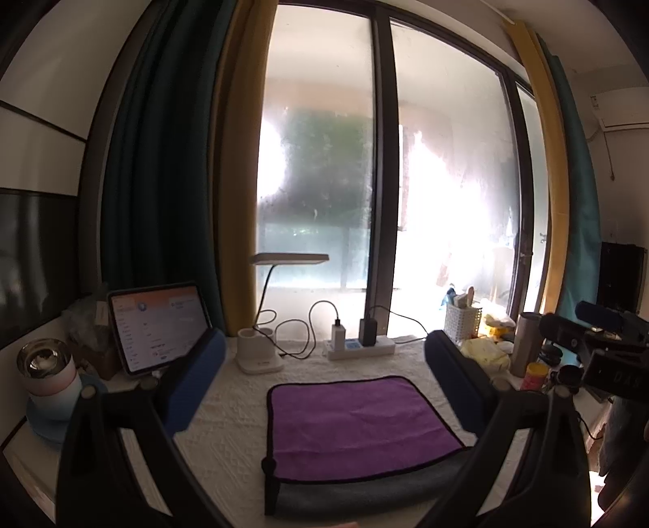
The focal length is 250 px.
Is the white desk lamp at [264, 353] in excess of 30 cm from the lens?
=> yep
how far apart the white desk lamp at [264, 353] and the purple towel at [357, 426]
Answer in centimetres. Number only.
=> 28.6
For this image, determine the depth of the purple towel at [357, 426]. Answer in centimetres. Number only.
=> 34.6
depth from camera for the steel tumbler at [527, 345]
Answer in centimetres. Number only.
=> 41.1
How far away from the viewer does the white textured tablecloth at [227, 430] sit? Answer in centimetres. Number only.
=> 30.8
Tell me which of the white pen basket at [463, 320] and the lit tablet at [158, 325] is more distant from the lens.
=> white pen basket
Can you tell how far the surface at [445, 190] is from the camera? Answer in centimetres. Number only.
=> 83.5
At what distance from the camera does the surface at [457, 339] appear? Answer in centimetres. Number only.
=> 64.5
